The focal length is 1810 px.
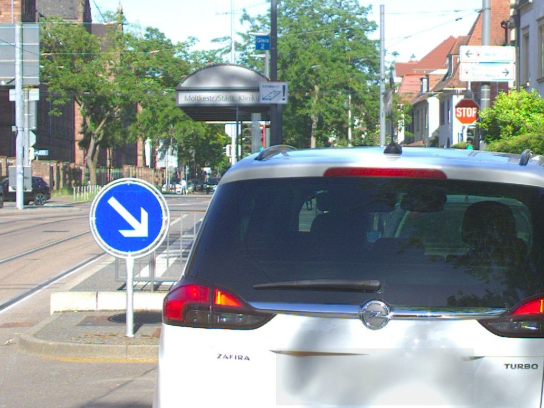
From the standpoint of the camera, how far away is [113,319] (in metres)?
17.0

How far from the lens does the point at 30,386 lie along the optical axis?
13.1 meters

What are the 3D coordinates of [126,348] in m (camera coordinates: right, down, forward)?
(-1.17, 1.16, 14.64)

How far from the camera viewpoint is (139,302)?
17.9 m

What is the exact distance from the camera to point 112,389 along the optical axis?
504 inches

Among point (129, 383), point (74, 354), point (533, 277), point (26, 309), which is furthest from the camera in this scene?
point (26, 309)

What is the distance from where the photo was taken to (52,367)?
1479 cm

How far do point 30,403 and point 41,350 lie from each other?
291 centimetres

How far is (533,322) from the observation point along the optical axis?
20.7 ft

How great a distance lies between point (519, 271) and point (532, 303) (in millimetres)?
130

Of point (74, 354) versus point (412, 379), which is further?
point (74, 354)

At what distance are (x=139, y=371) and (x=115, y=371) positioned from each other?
20 centimetres

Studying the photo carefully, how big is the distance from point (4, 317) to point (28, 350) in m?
3.90

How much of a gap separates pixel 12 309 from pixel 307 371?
13.8 meters

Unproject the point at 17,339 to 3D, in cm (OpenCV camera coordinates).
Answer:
(-230, 121, 1644)

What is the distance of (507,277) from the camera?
639 centimetres

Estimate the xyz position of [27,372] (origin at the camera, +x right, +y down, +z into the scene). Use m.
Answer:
(-1.94, 1.33, 14.46)

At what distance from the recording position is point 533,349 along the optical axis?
20.7ft

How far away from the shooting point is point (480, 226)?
6.44 meters

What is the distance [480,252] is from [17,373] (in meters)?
7.82

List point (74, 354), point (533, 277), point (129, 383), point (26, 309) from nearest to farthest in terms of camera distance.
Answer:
point (533, 277), point (129, 383), point (74, 354), point (26, 309)

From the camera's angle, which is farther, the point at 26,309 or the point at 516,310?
the point at 26,309
